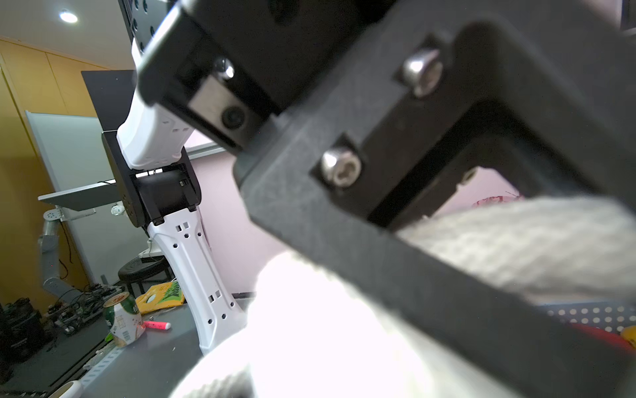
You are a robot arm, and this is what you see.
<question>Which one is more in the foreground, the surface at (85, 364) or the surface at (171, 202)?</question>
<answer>The surface at (171, 202)</answer>
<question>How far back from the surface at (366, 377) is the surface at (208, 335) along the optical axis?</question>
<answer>28.4 cm</answer>
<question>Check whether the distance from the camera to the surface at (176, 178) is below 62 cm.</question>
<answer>Yes</answer>
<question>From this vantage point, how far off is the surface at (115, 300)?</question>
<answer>60.0 cm</answer>
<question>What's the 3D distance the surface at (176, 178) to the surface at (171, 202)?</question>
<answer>3.4 cm</answer>
